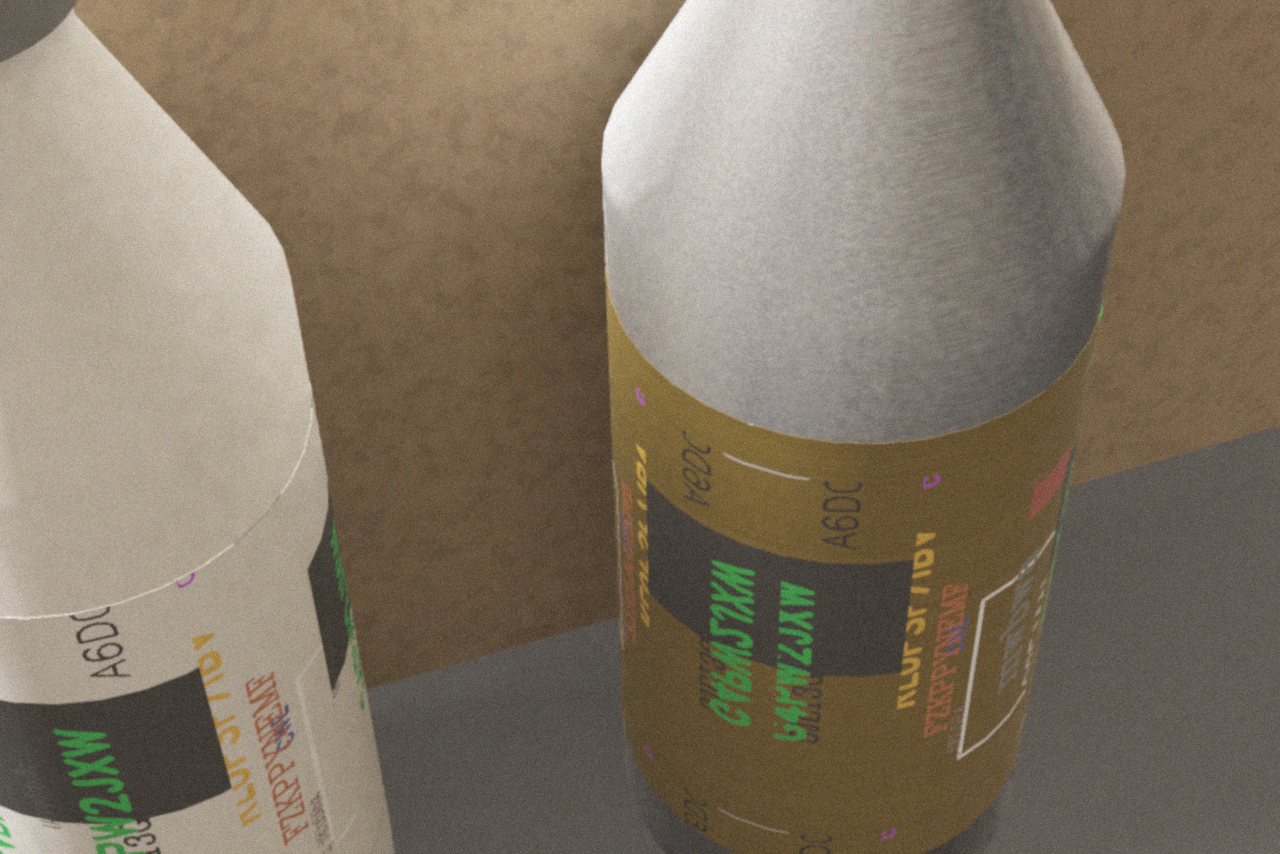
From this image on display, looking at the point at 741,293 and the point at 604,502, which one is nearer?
the point at 741,293

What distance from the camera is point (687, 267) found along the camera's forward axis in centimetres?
26.3

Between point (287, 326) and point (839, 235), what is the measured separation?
0.215ft

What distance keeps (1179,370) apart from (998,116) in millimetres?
163

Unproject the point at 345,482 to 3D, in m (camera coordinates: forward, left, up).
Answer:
(0.348, 0.047, -0.009)

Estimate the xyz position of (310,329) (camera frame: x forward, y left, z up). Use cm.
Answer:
(32.3, 4.9, 1.4)

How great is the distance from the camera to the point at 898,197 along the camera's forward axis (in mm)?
252

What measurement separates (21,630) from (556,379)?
0.380 feet

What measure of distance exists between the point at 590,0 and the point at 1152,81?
0.101m

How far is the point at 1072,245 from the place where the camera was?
263 mm

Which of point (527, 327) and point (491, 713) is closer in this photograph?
point (527, 327)

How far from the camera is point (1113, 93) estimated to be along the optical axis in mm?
346

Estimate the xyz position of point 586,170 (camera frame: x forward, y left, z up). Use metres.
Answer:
(0.319, 0.008, 0.037)

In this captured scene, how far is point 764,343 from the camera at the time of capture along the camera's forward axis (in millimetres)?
262

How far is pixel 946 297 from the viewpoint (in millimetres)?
256

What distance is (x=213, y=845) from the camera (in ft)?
0.958

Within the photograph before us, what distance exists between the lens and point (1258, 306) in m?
0.398

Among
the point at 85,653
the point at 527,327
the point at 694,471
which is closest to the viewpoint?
the point at 85,653

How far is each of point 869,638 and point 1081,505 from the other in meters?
0.127

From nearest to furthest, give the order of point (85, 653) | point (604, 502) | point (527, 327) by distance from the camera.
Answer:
point (85, 653) → point (527, 327) → point (604, 502)

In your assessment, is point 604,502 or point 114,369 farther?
point 604,502

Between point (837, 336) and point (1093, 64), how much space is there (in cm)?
10.5

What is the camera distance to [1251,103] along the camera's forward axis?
0.359 m
